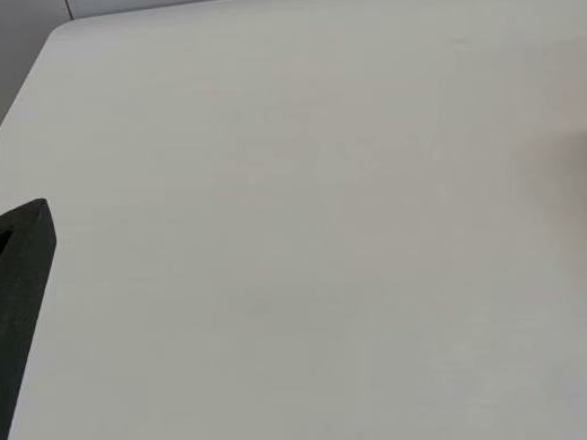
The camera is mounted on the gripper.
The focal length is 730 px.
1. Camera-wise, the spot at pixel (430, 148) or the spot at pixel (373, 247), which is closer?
the spot at pixel (373, 247)
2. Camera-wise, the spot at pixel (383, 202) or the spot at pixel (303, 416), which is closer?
the spot at pixel (303, 416)
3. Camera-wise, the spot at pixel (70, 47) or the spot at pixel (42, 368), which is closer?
the spot at pixel (42, 368)
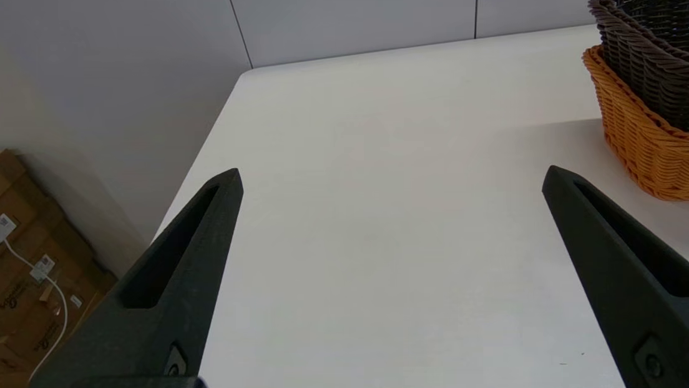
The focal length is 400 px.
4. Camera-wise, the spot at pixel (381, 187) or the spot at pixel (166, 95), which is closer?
the spot at pixel (381, 187)
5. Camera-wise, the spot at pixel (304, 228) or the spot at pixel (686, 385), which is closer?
the spot at pixel (686, 385)
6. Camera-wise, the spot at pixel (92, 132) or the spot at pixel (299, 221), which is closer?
the spot at pixel (299, 221)
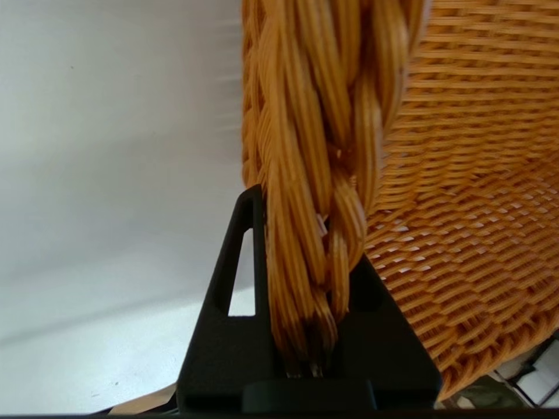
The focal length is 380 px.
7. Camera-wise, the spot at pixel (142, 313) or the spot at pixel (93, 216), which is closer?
the spot at pixel (93, 216)
